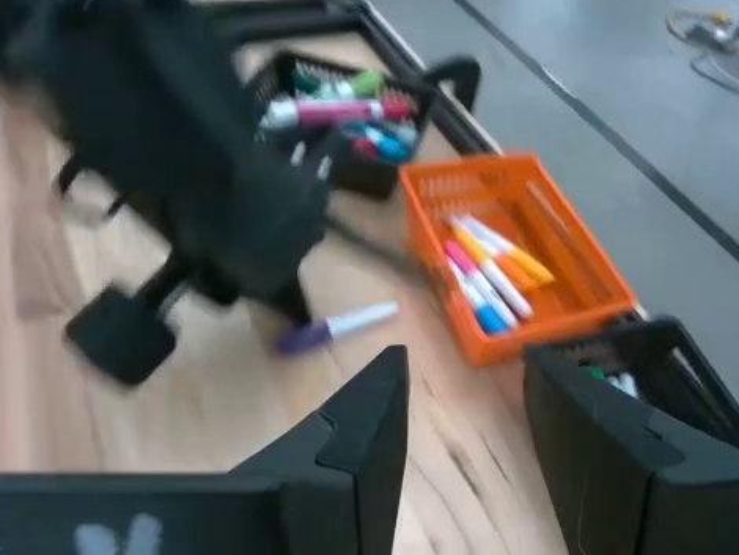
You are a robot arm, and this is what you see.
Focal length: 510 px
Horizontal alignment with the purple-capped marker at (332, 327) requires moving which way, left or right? left
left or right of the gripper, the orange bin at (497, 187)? right
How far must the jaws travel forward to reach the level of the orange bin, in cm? 31.3
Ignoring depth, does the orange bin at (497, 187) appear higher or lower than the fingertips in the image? higher
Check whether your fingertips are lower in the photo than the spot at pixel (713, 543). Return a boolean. false
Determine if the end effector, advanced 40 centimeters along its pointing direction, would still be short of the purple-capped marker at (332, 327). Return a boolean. false
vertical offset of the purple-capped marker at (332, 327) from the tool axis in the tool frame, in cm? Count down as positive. 9.9
